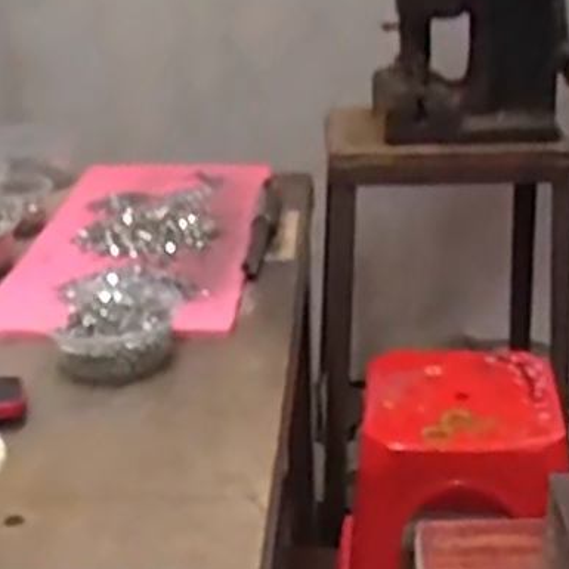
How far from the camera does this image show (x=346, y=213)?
169.7 centimetres

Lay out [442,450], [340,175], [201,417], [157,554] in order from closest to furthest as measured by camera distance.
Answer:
[157,554], [201,417], [442,450], [340,175]

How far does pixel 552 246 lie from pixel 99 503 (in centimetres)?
130.3

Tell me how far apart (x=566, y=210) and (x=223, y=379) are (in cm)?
103.4

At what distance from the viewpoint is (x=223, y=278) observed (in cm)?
115.4

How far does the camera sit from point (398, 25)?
1683 millimetres

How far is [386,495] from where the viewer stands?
1.346 meters

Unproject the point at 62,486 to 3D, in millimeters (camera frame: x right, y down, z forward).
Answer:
(-172, 159, 782)

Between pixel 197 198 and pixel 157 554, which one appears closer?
pixel 157 554

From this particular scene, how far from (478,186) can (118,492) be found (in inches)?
46.07

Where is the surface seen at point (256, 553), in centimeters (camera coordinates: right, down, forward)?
(-2.0, 19.6, 71.5)

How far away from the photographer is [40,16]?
208.9 centimetres

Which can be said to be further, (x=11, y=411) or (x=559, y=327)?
(x=559, y=327)

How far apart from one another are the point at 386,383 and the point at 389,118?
447mm

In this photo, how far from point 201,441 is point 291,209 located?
1.908 ft

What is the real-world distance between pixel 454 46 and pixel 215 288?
0.724 metres

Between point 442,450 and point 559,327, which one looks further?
point 559,327

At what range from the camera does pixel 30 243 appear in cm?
132.3

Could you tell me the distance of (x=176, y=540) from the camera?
0.726m

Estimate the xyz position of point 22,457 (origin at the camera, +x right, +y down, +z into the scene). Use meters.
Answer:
(-0.213, 0.142, 0.824)

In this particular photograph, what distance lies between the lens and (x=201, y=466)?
0.798 metres

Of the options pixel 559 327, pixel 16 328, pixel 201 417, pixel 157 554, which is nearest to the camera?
pixel 157 554

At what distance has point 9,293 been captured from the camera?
1.143 m
